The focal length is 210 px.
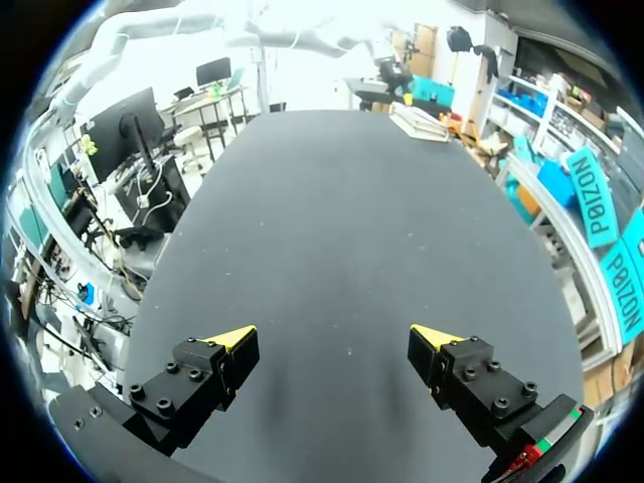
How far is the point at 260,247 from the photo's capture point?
0.259 m

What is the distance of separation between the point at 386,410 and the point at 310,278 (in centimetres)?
16.0

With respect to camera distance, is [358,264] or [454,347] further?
[358,264]

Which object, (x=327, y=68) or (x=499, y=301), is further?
(x=327, y=68)

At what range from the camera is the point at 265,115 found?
640 millimetres

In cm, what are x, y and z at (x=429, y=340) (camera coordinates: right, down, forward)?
(4.6, 4.4, 8.9)

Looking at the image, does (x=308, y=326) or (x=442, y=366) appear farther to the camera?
(x=308, y=326)

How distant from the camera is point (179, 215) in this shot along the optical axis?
1.104 meters

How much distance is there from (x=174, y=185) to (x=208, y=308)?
1.312 metres

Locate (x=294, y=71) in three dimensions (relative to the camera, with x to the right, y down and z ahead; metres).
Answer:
(-0.512, -2.336, 2.039)

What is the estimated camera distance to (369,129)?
1.778 feet

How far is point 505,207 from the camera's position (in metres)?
0.355

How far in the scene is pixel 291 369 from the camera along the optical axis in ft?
0.564

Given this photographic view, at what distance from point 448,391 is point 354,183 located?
0.337 meters

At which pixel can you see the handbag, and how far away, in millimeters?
(423,122), 504 millimeters

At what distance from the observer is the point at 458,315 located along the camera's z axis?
20.9 cm

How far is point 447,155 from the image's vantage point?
0.478m

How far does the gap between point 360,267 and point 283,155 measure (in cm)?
31.2
